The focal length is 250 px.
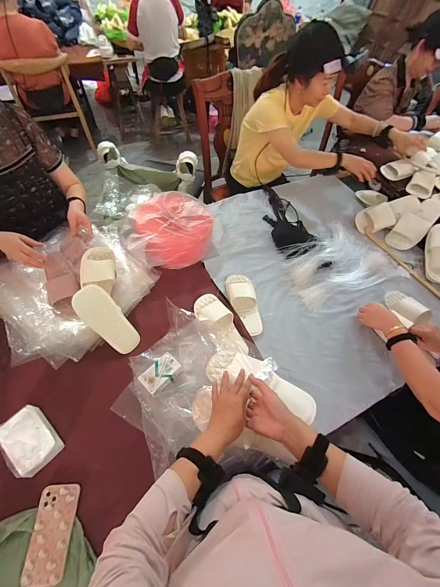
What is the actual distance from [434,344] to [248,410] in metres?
0.640

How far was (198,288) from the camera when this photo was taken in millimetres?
872

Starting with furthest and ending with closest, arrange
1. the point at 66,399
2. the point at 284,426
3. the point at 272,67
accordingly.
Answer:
the point at 272,67
the point at 66,399
the point at 284,426

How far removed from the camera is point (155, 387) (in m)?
0.656

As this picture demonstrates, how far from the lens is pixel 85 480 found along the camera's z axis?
0.573 m

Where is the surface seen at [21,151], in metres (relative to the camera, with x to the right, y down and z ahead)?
(-0.644, -0.458, 0.791)

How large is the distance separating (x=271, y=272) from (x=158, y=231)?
1.411ft

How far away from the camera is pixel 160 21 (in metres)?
1.557

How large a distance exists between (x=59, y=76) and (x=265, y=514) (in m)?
2.407

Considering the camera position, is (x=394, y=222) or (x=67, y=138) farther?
(x=67, y=138)

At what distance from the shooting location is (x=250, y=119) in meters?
1.090

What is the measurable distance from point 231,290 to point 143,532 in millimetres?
638

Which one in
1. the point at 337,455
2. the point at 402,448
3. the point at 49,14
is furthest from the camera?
the point at 49,14

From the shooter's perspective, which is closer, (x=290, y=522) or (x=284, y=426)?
(x=290, y=522)

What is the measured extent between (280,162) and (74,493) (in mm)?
1479

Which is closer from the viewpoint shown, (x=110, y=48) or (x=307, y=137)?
(x=110, y=48)

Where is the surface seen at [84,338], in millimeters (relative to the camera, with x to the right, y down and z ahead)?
(-405, 134, 731)

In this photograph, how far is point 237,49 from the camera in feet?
4.954

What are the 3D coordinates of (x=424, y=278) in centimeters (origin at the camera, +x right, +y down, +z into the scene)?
(75.8, -5.3, 92.2)

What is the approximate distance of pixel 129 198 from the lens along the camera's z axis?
1215 mm

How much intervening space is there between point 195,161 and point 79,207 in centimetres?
62.3

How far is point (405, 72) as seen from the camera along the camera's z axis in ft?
3.741

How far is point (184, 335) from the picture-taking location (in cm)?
73.7
